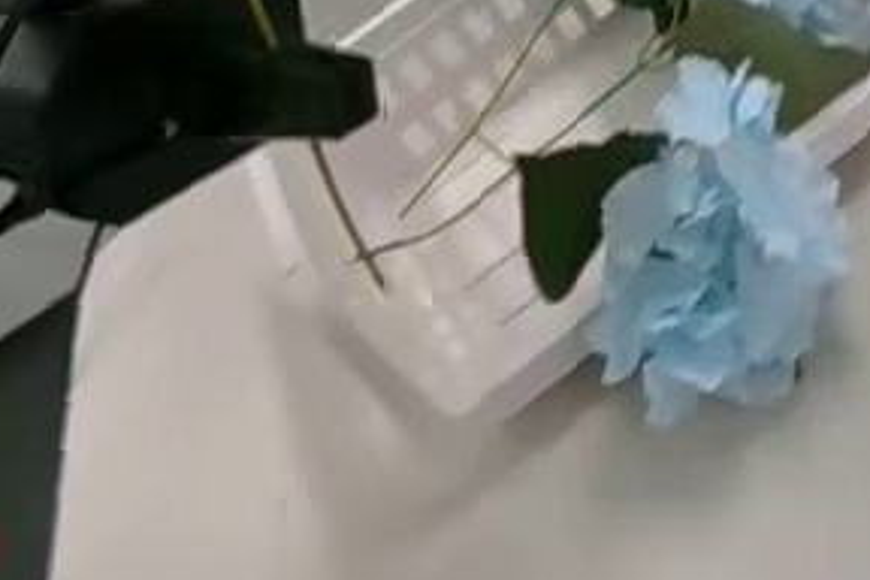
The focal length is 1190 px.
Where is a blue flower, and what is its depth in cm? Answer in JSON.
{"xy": [729, 255], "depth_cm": 50.2}
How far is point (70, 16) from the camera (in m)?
0.36
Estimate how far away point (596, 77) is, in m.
0.78
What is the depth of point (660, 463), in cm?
53.1
